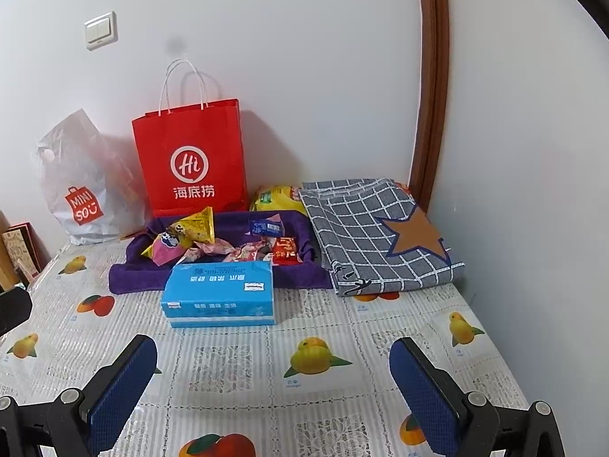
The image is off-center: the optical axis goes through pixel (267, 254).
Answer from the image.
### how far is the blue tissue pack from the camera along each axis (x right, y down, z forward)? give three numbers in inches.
(-2.5, 1.8, 14.2)

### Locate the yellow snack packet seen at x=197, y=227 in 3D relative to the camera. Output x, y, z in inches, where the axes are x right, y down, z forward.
(-5.5, -2.2, 19.2)

